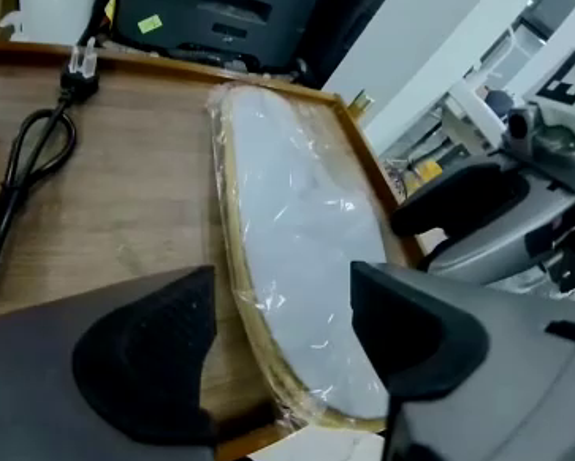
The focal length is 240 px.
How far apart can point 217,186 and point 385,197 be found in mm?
183

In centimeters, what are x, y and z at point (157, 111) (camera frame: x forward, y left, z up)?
(17.0, 11.3, 9.5)

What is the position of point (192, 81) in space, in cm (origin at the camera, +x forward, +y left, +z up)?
(19.3, 9.6, 14.1)

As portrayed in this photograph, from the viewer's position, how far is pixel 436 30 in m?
0.36

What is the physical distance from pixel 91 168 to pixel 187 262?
0.309 feet

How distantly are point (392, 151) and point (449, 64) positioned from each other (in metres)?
0.84

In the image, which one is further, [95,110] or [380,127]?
[380,127]

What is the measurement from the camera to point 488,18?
306 millimetres

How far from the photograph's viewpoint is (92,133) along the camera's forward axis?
0.14 metres

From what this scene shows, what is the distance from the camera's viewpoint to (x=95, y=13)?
417 mm

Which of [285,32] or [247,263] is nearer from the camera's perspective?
[247,263]

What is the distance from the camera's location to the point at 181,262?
15.2 centimetres

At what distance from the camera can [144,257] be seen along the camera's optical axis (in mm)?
142

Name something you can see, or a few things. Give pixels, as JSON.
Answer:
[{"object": "slippers", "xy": [300, 232]}]

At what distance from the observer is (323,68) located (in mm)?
835

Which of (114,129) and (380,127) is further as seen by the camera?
(380,127)

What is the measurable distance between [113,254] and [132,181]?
52mm

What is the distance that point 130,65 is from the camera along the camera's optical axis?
15.7cm
